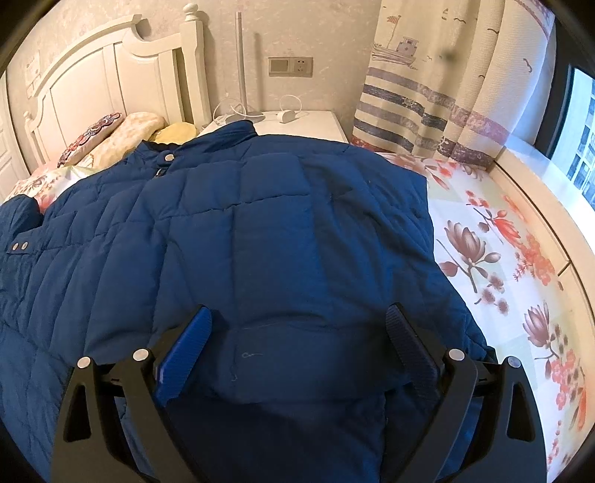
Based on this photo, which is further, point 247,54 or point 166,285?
point 247,54

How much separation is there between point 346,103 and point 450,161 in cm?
72.0

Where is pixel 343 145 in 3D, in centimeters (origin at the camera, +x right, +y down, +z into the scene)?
(4.8, -11.4, 23.5)

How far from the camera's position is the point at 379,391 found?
3.34 inches

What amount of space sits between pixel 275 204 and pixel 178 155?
17.2 cm

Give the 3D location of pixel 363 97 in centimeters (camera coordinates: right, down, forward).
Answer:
(19.7, -46.6, 58.4)

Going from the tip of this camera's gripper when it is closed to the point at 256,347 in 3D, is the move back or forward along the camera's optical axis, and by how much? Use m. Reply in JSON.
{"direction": "back", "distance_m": 0.036}

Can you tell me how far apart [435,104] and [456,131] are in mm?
192

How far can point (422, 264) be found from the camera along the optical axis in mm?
119

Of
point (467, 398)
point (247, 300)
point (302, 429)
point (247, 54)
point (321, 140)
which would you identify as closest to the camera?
point (467, 398)

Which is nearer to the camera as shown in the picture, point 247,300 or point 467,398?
point 467,398

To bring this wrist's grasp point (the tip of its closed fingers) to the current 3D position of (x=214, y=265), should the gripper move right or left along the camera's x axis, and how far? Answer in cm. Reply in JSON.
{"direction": "left", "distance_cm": 4.6}

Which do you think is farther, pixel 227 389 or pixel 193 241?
pixel 193 241

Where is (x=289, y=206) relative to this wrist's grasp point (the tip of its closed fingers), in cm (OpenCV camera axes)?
(-0.7, -6.2, 1.1)

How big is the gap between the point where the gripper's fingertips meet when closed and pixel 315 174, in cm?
9.7

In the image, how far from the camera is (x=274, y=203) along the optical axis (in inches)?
5.54

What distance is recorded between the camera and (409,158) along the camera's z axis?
0.283 meters

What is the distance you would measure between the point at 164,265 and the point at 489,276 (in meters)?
0.253

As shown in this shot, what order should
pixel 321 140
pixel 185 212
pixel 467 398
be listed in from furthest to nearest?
1. pixel 321 140
2. pixel 185 212
3. pixel 467 398

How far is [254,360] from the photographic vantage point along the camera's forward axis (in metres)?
0.090

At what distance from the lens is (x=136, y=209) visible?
14.7 centimetres

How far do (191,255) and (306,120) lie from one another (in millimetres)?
803

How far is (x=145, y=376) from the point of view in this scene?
0.179ft

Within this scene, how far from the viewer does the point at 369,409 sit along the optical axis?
0.265 feet

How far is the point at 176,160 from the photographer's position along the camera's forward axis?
0.221 metres

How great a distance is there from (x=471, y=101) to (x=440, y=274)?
0.294 metres

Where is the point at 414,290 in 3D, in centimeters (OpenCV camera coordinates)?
(6.1, 2.3, 11.2)
